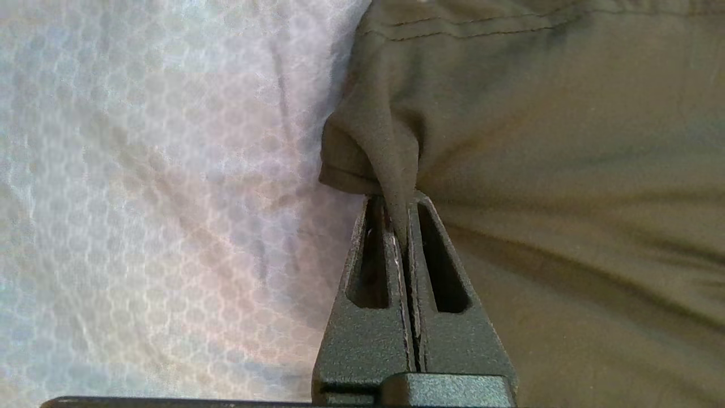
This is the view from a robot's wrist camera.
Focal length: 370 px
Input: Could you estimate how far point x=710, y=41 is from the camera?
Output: Estimated at 148 millimeters.
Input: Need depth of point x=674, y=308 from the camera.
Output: Depth: 155 millimeters.
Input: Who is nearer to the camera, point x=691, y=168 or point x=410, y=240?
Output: Pretty sure it's point x=410, y=240.
